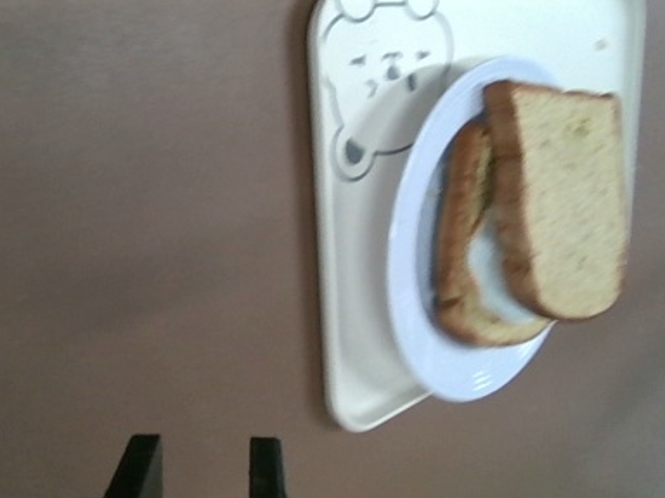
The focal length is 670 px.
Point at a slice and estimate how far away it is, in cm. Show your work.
Position in the image: (560, 199)
Opposite edges: (551, 89), (571, 318)
Size in the image = √((571 - 551)² + (318 - 89)²) = 230 px
True size ≈ 13.9 cm
Distance from the camera = focal length · true size / size in the image = 670 · 13.9 / 230 = 40.5 cm
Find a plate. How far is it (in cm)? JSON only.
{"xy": [459, 372], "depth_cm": 43.9}
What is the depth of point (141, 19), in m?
0.290
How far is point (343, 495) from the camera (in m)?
0.433
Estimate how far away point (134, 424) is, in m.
0.322
